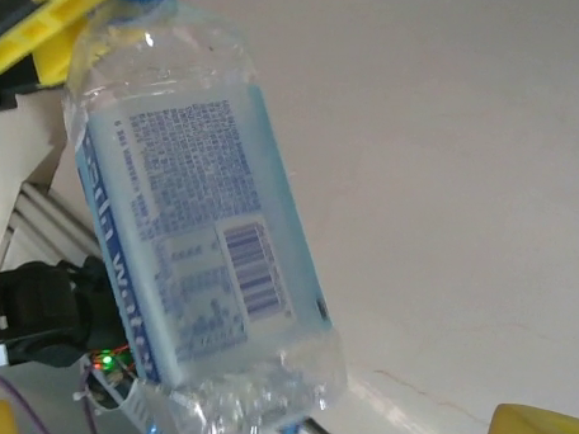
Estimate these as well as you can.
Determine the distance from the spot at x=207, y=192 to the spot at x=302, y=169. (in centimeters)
29.6 cm
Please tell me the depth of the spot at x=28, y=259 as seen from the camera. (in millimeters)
660 mm
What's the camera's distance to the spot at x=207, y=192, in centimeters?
13.7 cm
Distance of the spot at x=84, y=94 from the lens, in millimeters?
135 mm
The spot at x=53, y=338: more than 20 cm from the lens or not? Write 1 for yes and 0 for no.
1
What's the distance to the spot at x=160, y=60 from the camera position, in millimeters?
144 mm
